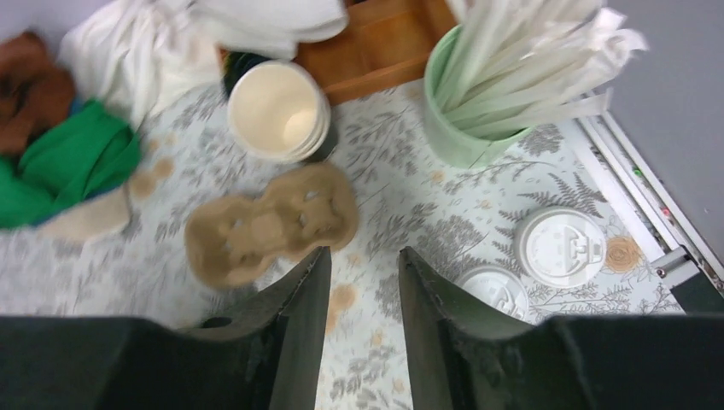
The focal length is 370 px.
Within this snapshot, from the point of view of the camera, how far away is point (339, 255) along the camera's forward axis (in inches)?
18.61

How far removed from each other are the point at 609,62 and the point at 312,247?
327 millimetres

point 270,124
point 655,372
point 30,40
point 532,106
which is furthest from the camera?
point 30,40

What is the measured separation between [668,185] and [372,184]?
34.8 centimetres

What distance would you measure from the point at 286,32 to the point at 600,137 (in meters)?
0.387

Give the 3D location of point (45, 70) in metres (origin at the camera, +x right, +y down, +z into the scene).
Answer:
(-0.368, -0.160, 0.421)

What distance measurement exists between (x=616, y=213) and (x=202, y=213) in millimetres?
490

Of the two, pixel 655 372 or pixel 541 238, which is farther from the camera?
pixel 541 238

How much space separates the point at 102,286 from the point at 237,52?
15.16 inches

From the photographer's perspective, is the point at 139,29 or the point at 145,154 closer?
the point at 139,29

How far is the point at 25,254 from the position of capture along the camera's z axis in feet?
1.803

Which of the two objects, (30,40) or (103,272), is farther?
(103,272)

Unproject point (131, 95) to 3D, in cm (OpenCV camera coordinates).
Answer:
(-31.2, -15.2, 48.9)

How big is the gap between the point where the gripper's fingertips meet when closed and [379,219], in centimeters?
31.7

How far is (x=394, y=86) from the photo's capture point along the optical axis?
1.525ft

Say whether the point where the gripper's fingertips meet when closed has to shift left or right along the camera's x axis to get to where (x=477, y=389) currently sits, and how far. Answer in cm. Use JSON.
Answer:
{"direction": "right", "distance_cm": 1.8}

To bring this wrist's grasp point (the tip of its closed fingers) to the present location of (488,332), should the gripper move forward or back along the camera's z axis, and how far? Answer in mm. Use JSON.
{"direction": "back", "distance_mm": 81}

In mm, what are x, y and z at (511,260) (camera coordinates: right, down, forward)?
(175, 62, 440)

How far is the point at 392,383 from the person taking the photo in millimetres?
457

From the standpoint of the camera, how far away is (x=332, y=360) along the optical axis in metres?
0.470

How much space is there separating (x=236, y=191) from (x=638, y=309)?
1.672 ft

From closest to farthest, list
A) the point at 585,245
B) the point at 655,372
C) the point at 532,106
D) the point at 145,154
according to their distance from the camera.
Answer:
the point at 655,372 → the point at 532,106 → the point at 585,245 → the point at 145,154

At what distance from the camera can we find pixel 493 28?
0.855 ft

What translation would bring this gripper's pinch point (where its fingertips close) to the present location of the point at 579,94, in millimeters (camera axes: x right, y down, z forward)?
(142, -94, 92)

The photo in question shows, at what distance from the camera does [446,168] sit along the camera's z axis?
0.455 m

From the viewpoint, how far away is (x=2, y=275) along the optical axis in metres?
0.555

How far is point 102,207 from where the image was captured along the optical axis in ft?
1.627
